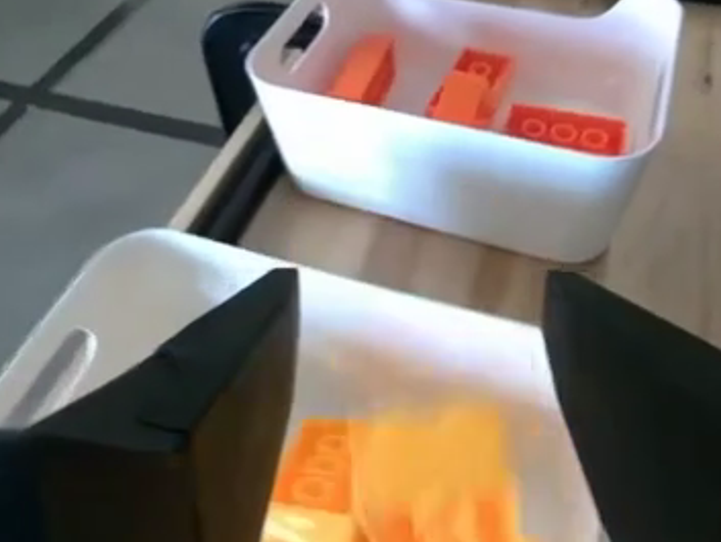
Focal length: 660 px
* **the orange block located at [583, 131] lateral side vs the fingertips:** Right.
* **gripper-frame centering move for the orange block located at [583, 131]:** Right: 0.106 meters, then down: 0.040 meters.
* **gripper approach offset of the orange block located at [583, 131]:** 0.260 meters.
